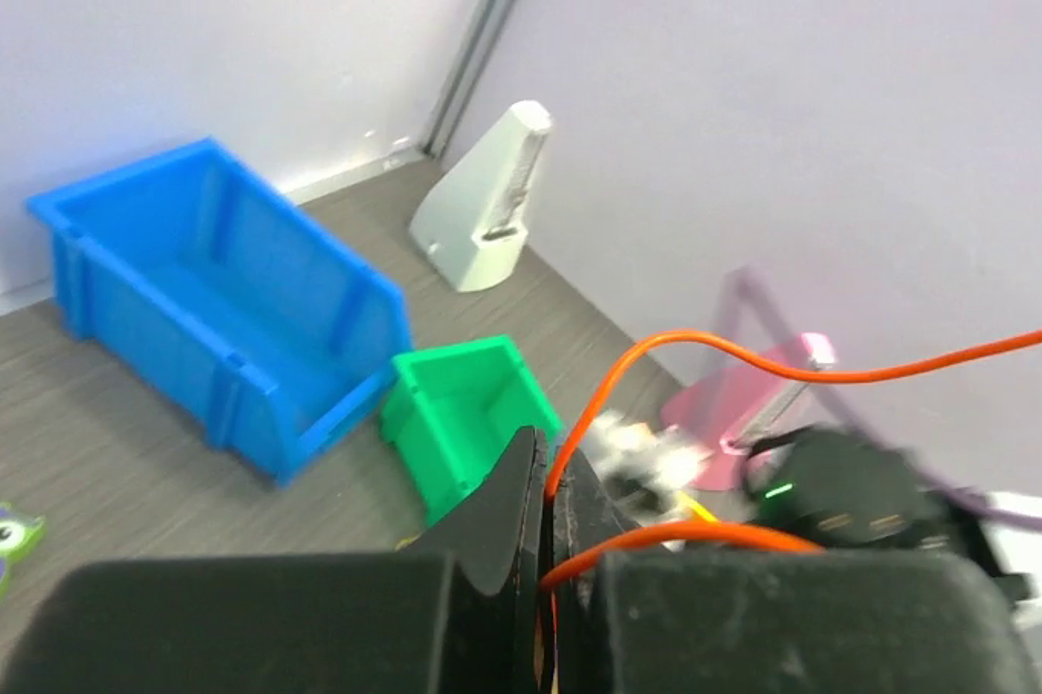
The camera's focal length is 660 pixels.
Query: Planning a pinch grasp: is the blue bin located at 216,290 narrower than the 8 cm finger gap?
Result: no
Query: Estimate how far from the lens the green plastic bin located at 465,397 is. [centimetres]
Result: Estimated at 64.6 cm.
